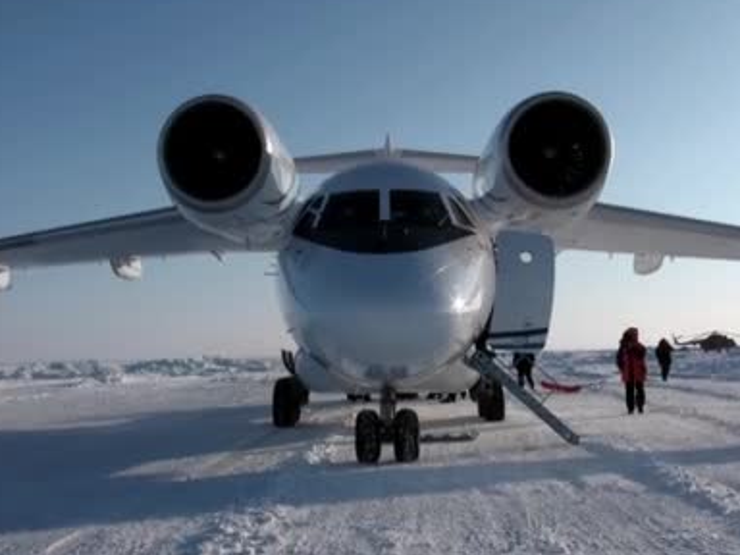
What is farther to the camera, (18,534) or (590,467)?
(590,467)

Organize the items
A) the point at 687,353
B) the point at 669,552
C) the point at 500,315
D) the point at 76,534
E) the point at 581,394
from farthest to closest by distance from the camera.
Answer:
the point at 687,353
the point at 581,394
the point at 500,315
the point at 76,534
the point at 669,552

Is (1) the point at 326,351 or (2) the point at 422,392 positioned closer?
(1) the point at 326,351

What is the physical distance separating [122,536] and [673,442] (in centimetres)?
530

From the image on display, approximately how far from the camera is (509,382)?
6.95m

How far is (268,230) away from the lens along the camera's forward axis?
8184 mm

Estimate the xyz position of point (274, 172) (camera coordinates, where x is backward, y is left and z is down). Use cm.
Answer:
(-744, 92, -102)

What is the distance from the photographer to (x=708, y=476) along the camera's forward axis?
531cm

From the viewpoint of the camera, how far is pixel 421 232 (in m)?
6.43

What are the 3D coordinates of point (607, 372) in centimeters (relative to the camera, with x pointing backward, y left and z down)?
(-2750, -881, 353)

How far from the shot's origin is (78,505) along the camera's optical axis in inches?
198

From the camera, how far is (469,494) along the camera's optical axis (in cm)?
494

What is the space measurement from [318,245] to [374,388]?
1.38 metres

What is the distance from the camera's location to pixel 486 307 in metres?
7.05

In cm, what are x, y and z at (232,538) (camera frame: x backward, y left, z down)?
(-392, 70, 133)

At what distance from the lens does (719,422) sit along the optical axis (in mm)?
8825

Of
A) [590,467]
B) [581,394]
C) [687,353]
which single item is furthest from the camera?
[687,353]

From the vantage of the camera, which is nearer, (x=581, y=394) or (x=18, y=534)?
(x=18, y=534)

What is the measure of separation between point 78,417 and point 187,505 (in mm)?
8685

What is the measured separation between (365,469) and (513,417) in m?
4.75

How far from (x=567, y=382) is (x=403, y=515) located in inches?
727

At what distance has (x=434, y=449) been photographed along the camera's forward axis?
7.09m

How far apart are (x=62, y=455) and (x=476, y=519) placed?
5003 mm
